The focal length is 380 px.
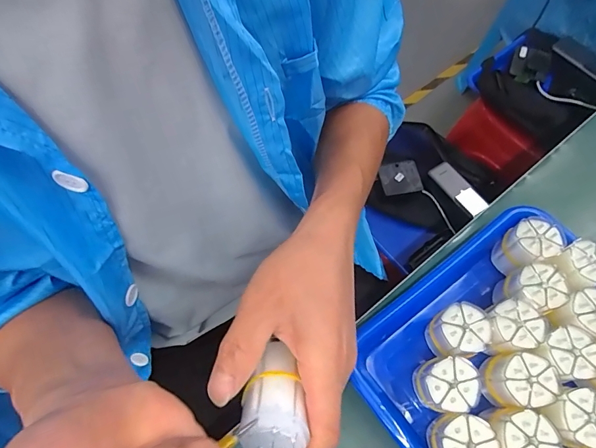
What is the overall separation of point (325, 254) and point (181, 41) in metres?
0.15

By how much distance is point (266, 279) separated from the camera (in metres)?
0.23

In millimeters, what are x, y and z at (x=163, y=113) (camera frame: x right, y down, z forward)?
(-85, -70, 240)

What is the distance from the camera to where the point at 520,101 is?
754mm

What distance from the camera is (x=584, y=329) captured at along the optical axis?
0.29 meters

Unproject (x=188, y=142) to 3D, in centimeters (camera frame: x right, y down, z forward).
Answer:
(-7.6, -5.6, 26.4)

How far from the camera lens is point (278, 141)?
0.27 metres

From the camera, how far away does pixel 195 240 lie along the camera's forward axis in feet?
1.15

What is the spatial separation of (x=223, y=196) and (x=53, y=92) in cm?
14.2

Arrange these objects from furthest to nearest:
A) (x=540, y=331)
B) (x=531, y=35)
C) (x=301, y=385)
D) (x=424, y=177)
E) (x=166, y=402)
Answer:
(x=531, y=35) → (x=424, y=177) → (x=540, y=331) → (x=301, y=385) → (x=166, y=402)

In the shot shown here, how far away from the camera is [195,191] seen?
0.30m

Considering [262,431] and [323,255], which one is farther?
[323,255]

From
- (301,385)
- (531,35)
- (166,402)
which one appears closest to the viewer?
(166,402)

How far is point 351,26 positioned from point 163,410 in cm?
29.0

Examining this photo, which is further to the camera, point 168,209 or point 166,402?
point 168,209

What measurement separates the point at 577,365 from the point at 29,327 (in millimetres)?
415

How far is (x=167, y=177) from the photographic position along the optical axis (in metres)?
0.28

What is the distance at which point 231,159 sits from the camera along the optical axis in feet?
0.94

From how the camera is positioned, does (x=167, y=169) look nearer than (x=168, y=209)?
Yes

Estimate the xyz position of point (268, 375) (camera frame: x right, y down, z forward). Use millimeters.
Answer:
(-17, 88, 222)

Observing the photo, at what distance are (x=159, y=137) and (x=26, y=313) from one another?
187 millimetres

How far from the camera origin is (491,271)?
37.2cm

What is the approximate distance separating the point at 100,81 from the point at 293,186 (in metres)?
0.15
